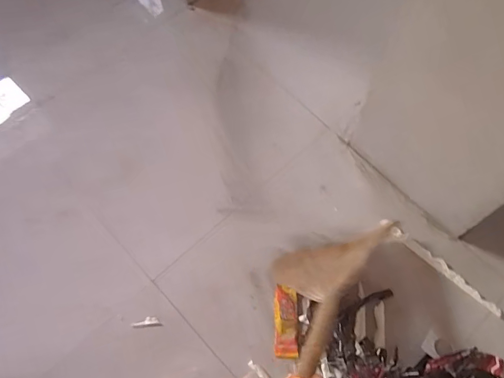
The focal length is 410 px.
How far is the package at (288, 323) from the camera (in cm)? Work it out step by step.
Endpoints: (286, 287), (287, 359)
True size: about 21.6 cm
Size in pixels = sqrt((287 - 286)^2 + (359 - 287)^2) = 72 px
Depth = focal length * true size / size in pixels = 410 * 21.6 / 72 = 123.0 cm
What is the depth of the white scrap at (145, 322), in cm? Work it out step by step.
Endpoints: (131, 325), (162, 323)
True size: about 9.5 cm
Size in pixels = sqrt((162 - 131)^2 + (325 - 323)^2) = 31 px
Depth = focal length * true size / size in pixels = 410 * 9.5 / 31 = 125.6 cm
